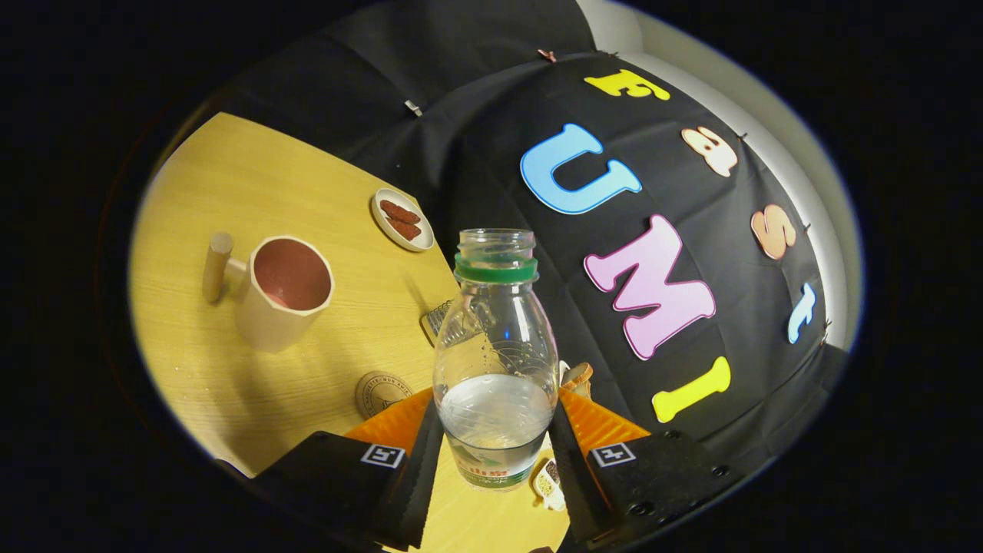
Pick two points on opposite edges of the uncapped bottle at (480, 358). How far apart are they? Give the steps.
True span: about 5.3 cm
Opposite edges: (434, 358), (557, 358)
Span in the image = 557 - 434 = 123 px
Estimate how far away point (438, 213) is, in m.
0.778
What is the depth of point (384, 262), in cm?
45.5
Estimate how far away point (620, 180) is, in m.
0.603
